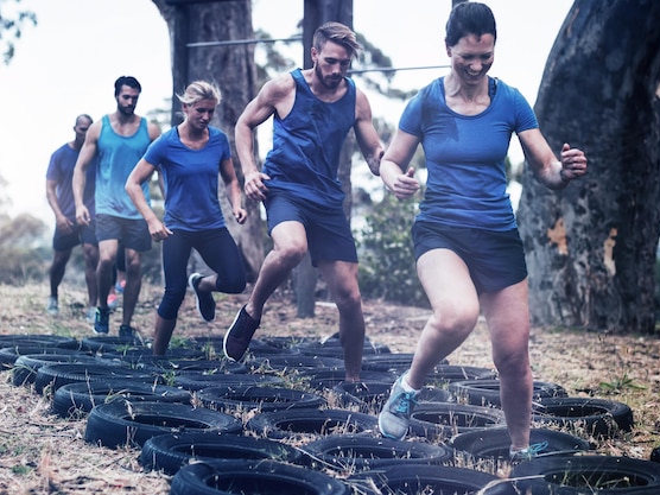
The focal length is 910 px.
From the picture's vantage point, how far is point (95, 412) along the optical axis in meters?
4.62

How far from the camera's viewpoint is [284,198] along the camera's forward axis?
586cm

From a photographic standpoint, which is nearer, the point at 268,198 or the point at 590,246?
the point at 268,198

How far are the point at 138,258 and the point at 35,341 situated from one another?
1527 millimetres

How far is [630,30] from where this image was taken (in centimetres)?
1074

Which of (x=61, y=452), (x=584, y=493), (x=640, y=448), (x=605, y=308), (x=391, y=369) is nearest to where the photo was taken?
(x=584, y=493)

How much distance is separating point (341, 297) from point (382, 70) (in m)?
4.81

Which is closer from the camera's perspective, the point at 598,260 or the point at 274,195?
the point at 274,195

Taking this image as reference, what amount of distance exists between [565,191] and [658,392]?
16.9 feet

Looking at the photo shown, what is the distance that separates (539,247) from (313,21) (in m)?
4.18

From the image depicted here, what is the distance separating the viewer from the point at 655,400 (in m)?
6.57

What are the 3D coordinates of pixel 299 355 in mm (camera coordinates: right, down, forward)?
(-254, 904, 7630)

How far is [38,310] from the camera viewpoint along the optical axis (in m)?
11.9

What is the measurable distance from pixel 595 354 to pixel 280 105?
4.81 m

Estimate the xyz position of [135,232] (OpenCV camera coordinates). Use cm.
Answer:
(-196, -16, 918)

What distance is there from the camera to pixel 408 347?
9899mm

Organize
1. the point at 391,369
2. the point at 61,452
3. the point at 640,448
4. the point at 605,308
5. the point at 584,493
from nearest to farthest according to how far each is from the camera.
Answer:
the point at 584,493, the point at 61,452, the point at 640,448, the point at 391,369, the point at 605,308

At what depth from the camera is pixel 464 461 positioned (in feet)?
14.3

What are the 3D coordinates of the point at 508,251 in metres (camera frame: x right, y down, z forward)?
(0.83, 0.02, 4.23)

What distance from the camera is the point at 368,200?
2264 cm

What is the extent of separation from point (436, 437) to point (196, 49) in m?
9.84

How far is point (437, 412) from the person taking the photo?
17.5 feet

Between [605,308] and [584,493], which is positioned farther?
[605,308]
